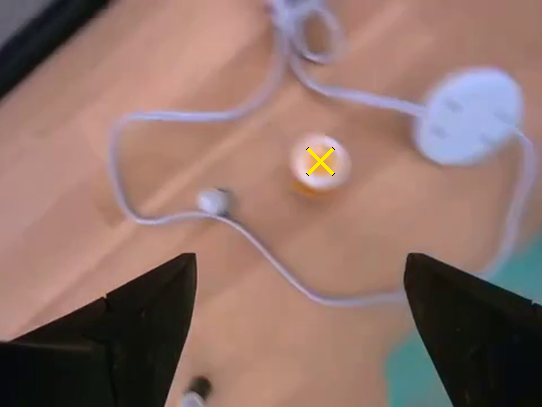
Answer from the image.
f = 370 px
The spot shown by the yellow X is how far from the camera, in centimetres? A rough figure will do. 19
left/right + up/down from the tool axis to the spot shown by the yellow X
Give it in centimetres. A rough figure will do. right: 2, up: 1
